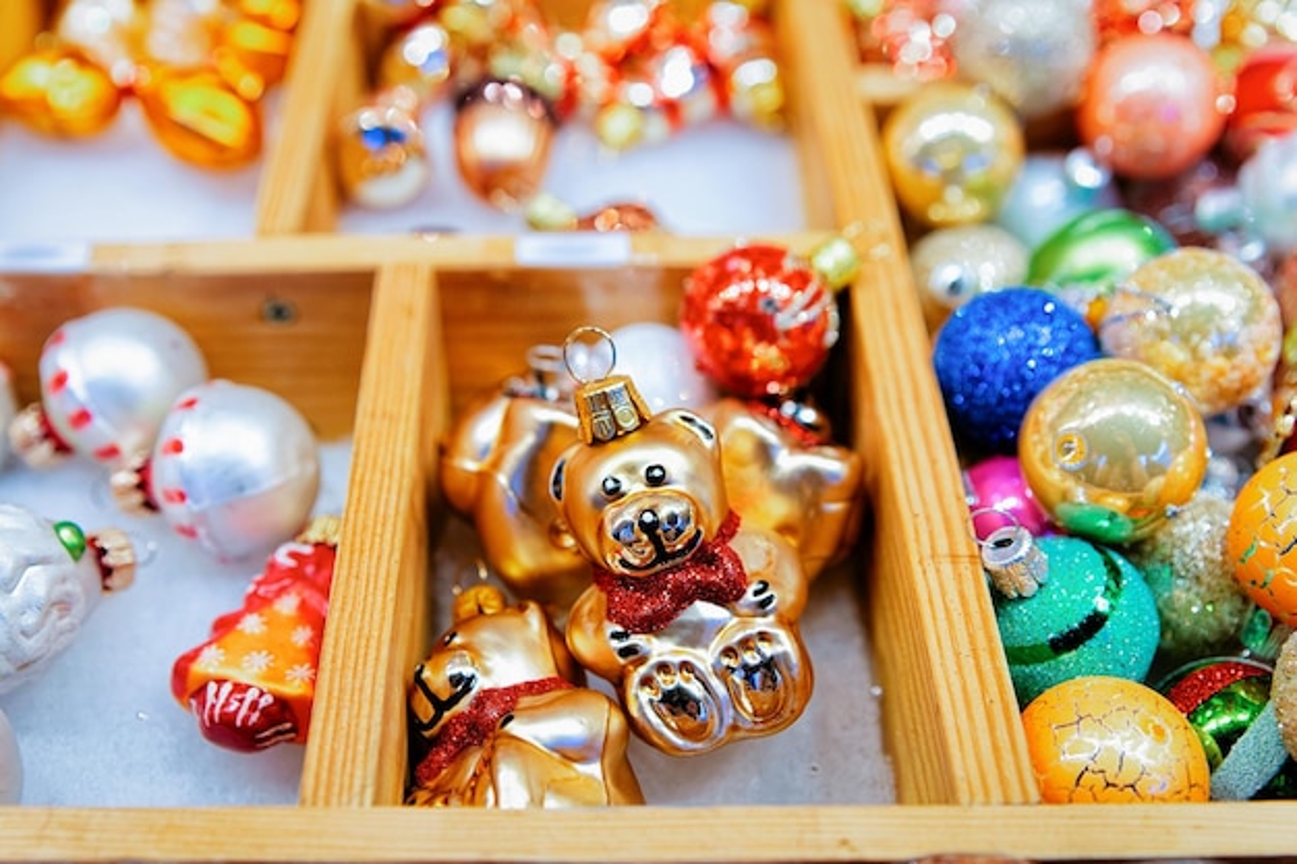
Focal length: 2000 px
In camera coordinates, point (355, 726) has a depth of 48.6 cm.
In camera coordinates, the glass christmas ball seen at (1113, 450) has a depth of 52.4 cm.
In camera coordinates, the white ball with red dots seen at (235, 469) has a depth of 55.3 cm.
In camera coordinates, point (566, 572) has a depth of 55.1 cm.
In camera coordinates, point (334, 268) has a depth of 59.3 cm.
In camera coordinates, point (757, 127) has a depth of 72.4 cm.
